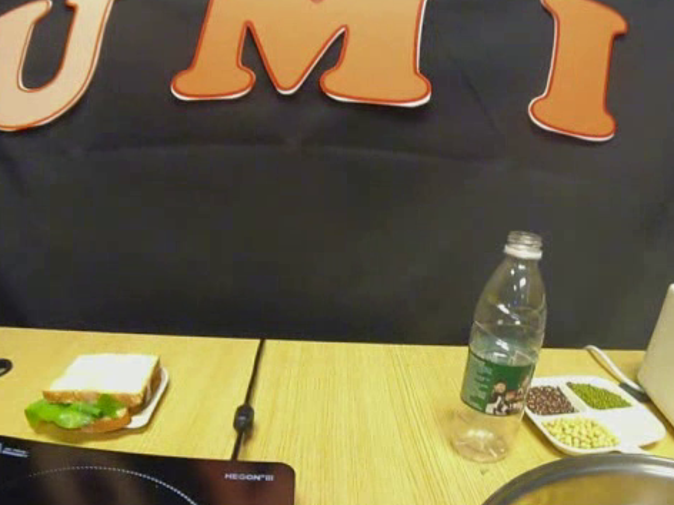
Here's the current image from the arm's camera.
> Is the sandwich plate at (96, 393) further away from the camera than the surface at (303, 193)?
no
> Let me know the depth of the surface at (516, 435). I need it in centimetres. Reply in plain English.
The surface at (516, 435) sits 34.7 centimeters from the camera.
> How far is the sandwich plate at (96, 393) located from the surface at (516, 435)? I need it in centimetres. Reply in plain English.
The sandwich plate at (96, 393) and the surface at (516, 435) sit about 39.0 centimeters from each other.
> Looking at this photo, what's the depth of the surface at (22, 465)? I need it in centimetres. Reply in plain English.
Seen from the camera, the surface at (22, 465) lies at a depth of 22.8 centimeters.
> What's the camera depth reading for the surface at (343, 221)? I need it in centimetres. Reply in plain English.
Along the camera's viewing axis, the surface at (343, 221) is 64.9 centimeters out.
